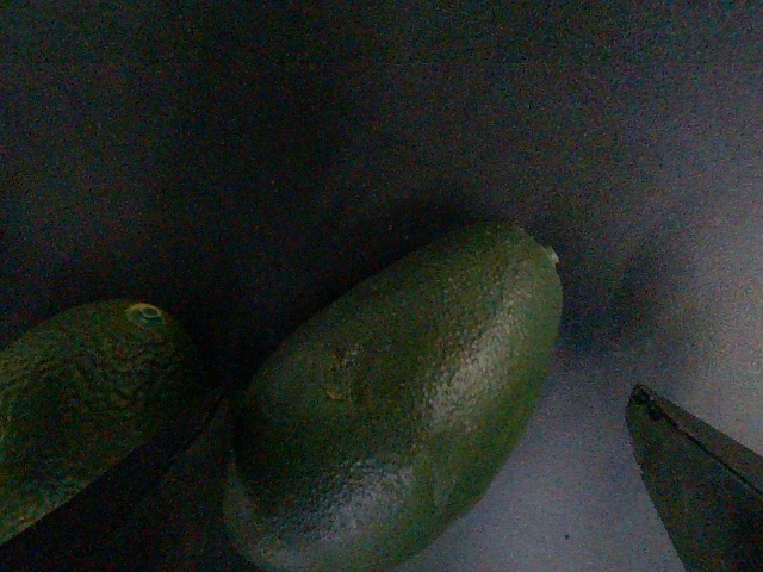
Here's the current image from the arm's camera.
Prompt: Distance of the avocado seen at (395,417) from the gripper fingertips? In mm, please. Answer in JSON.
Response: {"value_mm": 16}

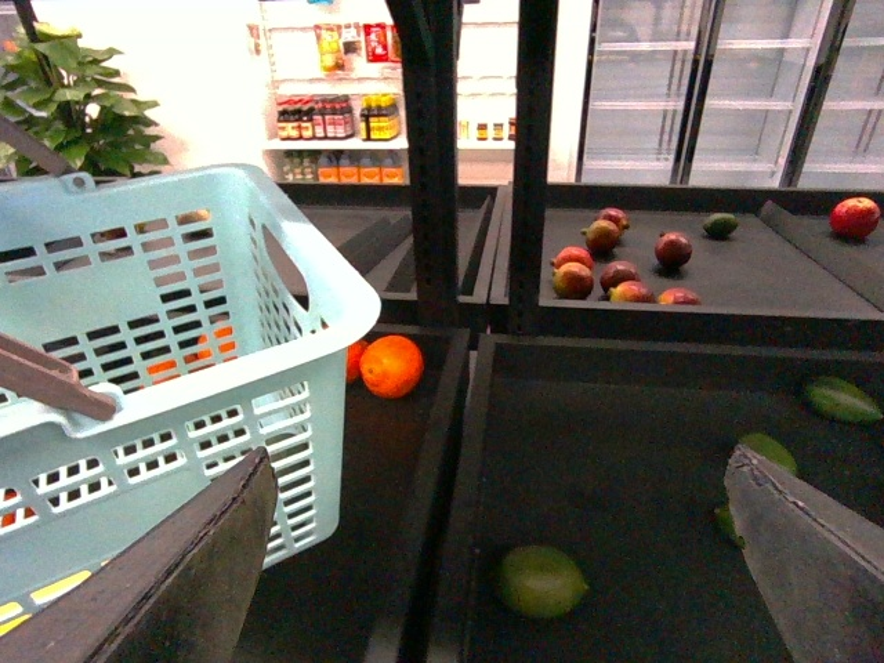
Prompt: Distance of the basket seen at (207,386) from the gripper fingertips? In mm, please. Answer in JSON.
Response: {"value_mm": 173}

